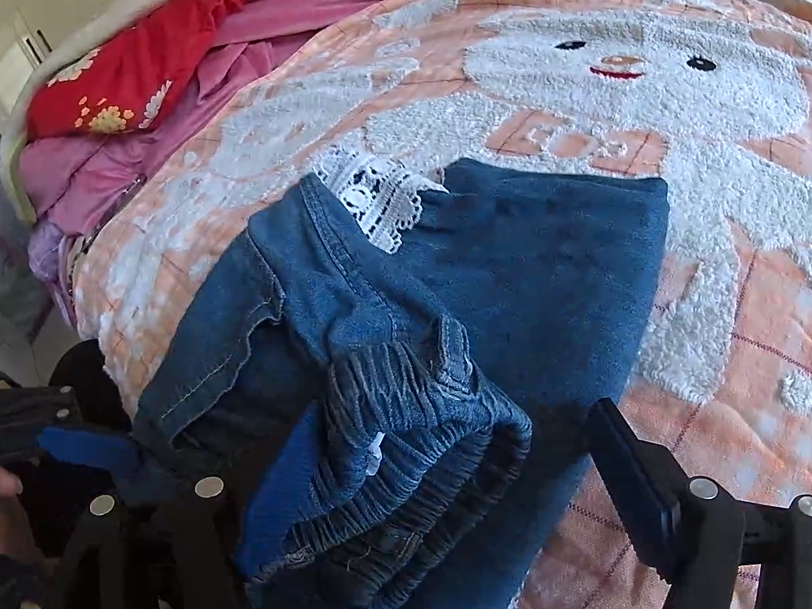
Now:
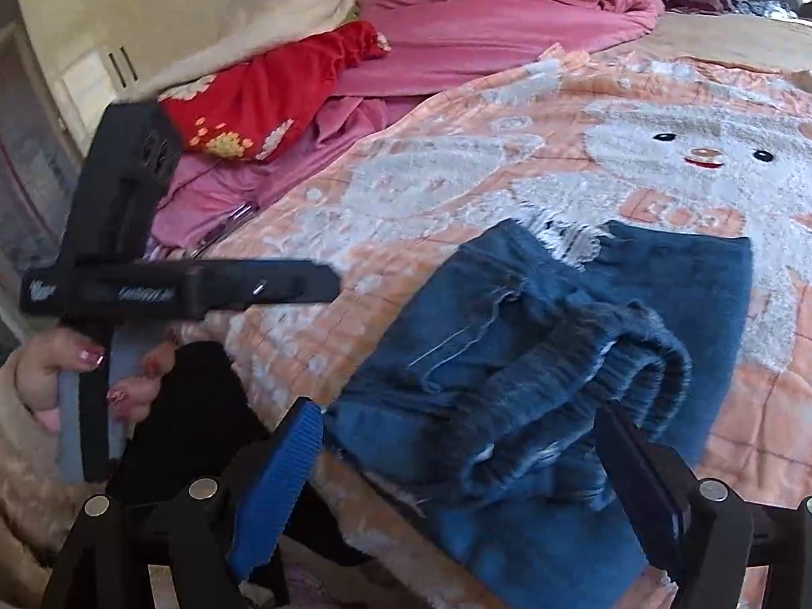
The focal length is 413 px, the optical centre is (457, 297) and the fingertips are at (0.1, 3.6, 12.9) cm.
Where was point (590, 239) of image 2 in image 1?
[411, 195]
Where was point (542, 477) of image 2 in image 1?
[305, 574]
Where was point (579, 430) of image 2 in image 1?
[342, 535]
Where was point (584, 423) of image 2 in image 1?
[351, 528]
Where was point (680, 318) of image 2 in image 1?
[531, 324]
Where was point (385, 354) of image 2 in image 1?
[154, 387]
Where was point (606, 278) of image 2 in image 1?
[429, 254]
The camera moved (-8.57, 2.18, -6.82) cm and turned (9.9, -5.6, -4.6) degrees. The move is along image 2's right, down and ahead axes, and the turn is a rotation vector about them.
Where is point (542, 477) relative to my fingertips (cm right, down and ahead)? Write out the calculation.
Same point in image 1: (305, 574)
Lens distortion: too large to triangulate
Depth ≈ 16.6 cm
Right of the camera ≈ 3.7 cm
Down from the camera ≈ 7.9 cm
From the fingertips = (right, down, depth) − fingertips = (3.7, 7.9, 16.6) − (0.1, 3.6, 12.9) = (3.6, 4.3, 3.7) cm
Is that point where the fingertips would close? no
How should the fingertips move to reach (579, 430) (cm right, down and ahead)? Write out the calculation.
Same point in image 1: (342, 535)
Lens distortion: too large to triangulate
Depth ≈ 16.0 cm
Right of the camera ≈ 5.1 cm
Down from the camera ≈ 5.5 cm
From the fingertips = (right, down, depth) − fingertips = (5.1, 5.5, 16.0) − (0.1, 3.6, 12.9) = (5.0, 1.9, 3.1) cm
Is that point where the fingertips would close? no
